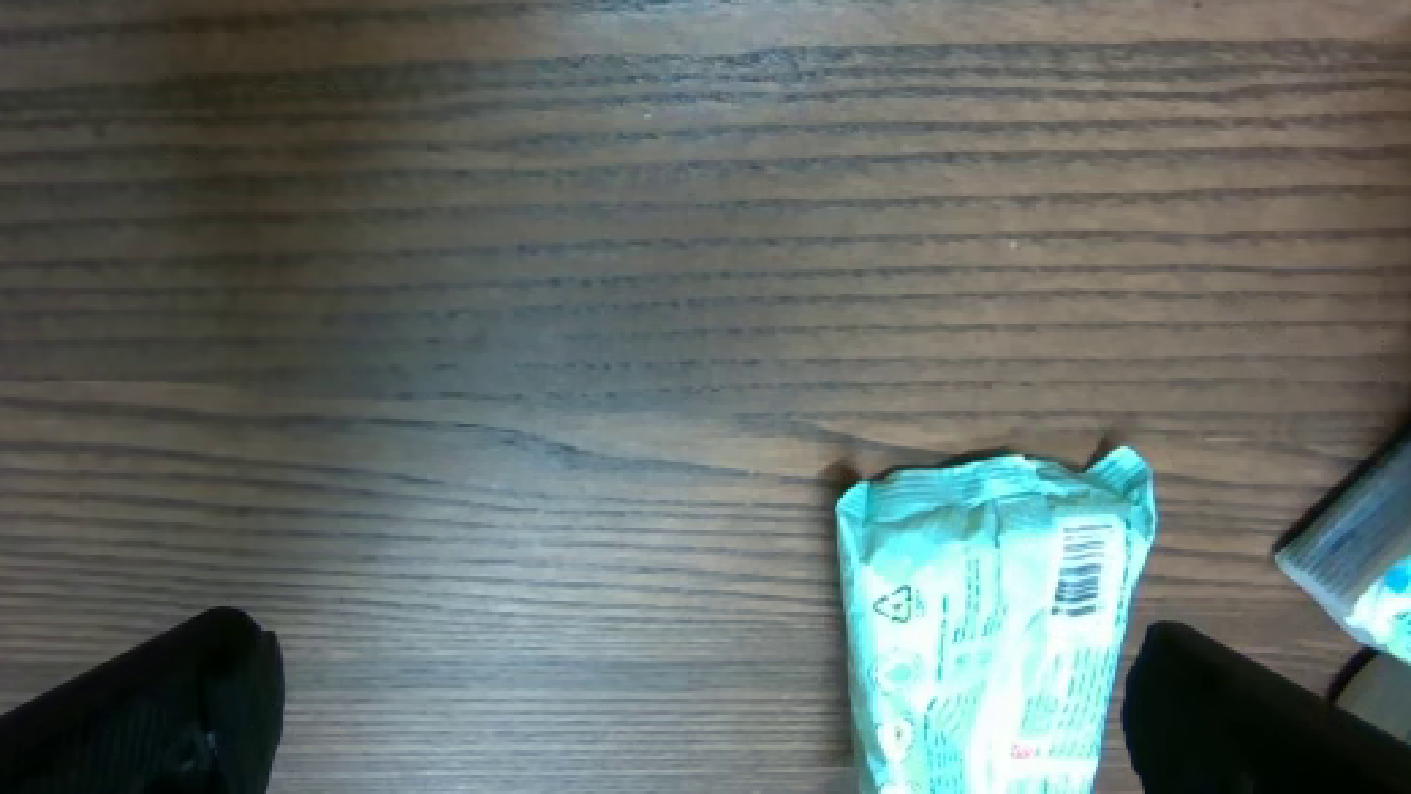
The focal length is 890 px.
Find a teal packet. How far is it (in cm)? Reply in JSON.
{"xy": [993, 547], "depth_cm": 20.0}
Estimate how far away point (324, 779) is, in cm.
22.7
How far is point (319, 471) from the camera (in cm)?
18.8
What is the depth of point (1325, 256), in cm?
20.5
